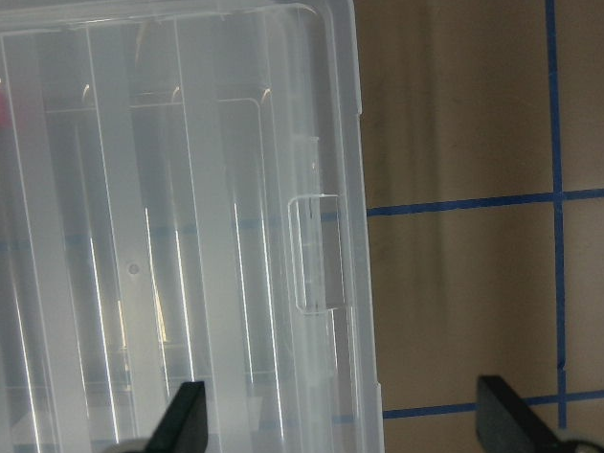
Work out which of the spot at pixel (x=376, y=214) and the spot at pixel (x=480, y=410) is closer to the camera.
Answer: The spot at pixel (x=480, y=410)
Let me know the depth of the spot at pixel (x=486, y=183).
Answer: 0.495 m
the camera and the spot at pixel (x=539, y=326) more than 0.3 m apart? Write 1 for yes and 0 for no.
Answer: 1
